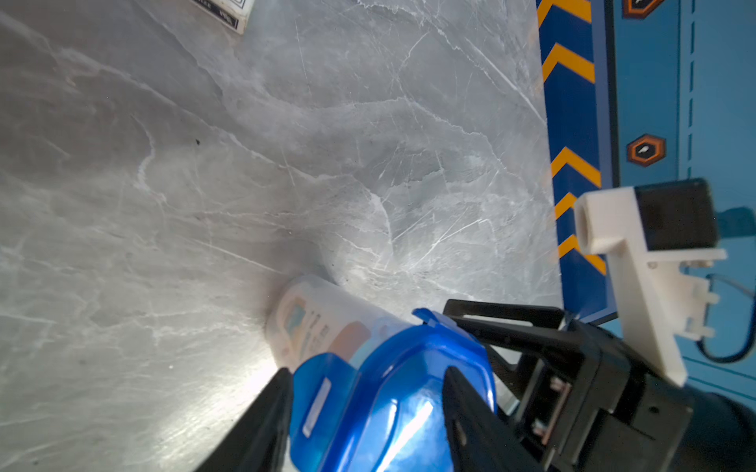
Question: Which ways, and how much each, should the gripper shift so its fingertips land on the lid at x=388, y=400? Answer in a sentence.
Answer: Getting the fingertips onto the lid at x=388, y=400 requires moving 0.6 cm right, 0.3 cm down and 0.5 cm back.

